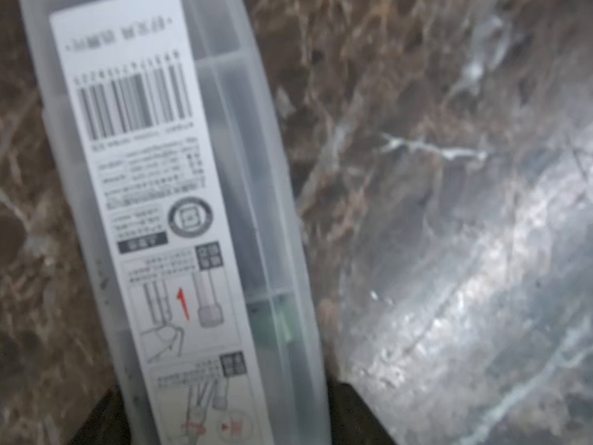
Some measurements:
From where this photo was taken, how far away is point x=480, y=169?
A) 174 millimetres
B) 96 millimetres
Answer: B
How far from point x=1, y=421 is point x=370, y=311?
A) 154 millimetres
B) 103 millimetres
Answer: B
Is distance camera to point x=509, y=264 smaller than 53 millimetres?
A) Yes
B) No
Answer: B
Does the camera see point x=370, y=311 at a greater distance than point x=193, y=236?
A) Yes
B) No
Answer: A
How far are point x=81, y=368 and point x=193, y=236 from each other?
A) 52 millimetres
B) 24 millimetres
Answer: A
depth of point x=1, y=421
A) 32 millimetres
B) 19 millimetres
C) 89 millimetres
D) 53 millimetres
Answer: C
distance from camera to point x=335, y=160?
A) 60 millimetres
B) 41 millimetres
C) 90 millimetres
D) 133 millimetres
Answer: C
